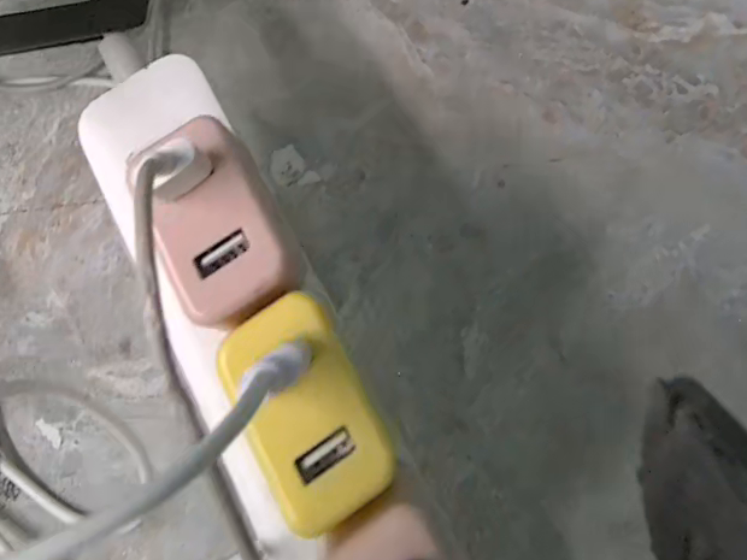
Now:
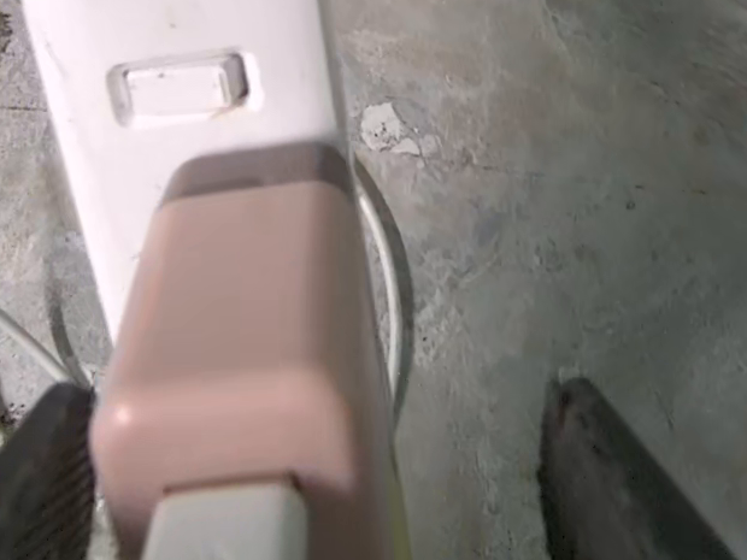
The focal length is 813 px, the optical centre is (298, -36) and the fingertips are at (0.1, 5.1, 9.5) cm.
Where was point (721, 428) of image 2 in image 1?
[604, 349]
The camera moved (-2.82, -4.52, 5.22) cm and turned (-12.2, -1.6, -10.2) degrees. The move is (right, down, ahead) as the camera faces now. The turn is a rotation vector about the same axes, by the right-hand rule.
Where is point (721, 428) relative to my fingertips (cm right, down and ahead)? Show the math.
Same point in image 1: (604, 349)
Lens distortion: small
With the camera's turn undone = (604, 349) rotated by (12.2, 1.6, 10.2) degrees = (551, 202)
Parallax in y = 202 − 428 = -226 px
Pixels from centre = 202 − (-36) = 238 px
Depth = (focal length × move down − pixels from centre × move ahead) / parallax = (813 × (-4.52) − 238 × 5.22) / (-226) = (-3674.76 − 1242.36) / (-226) = -4917.12 / (-226) = 21.8 cm
Right of the camera ≈ 11.4 cm
Down from the camera ≈ 11.7 cm
Offset = (right, down, depth) − fingertips = (11.4, 11.7, 21.8) − (0.1, 5.1, 9.5) = (11.3, 6.6, 12.3) cm
Would closing now pinch that exact spot? no
